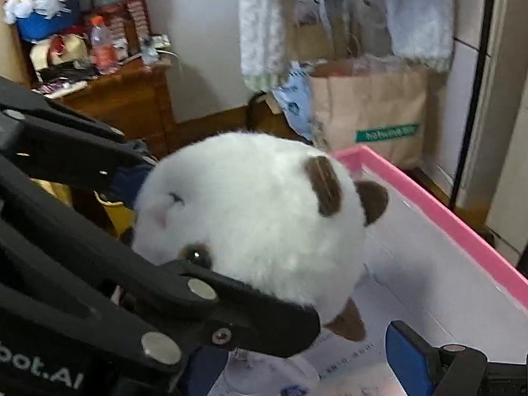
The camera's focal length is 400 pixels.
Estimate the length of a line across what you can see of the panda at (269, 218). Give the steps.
Physical span ~ 7.2 cm
Edge pixels: (150, 171), (365, 256)
Span in the image = sqrt((365 - 150)**2 + (256 - 171)**2) = 231 px
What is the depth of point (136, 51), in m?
1.039
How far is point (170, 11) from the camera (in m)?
1.194
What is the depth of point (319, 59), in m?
1.327
